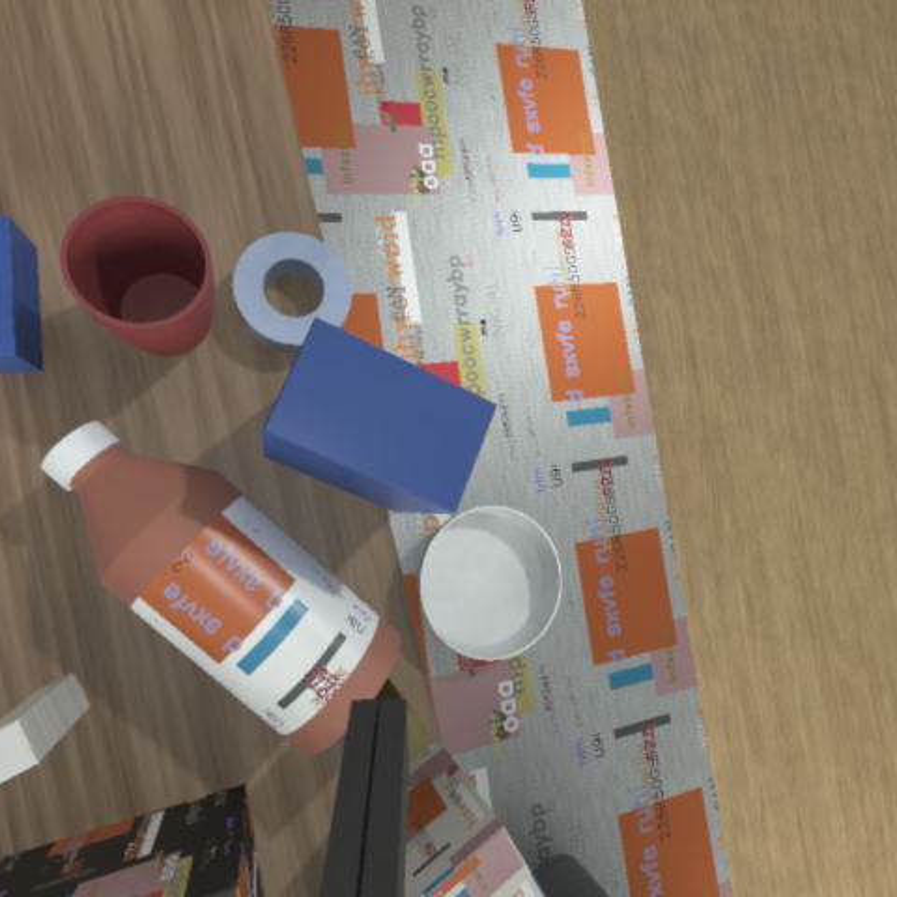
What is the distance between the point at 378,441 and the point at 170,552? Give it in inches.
about 3.8 inches
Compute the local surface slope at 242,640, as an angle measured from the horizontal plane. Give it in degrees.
about 17 deg
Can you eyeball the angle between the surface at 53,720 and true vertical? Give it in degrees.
about 0 deg
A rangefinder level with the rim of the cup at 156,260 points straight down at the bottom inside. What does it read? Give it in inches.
about 2.6 inches
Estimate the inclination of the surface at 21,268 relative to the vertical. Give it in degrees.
about 0 deg
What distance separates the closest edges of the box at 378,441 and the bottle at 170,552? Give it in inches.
about 0.8 inches
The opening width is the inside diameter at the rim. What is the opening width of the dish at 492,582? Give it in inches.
about 3.2 inches
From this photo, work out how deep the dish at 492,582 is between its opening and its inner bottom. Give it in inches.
about 0.7 inches
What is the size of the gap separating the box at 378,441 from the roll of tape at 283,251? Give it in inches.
about 0.6 inches
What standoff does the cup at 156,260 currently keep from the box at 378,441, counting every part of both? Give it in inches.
about 1.9 inches
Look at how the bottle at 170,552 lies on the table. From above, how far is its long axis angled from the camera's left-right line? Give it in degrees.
about 42 deg
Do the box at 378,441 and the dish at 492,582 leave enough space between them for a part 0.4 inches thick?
yes
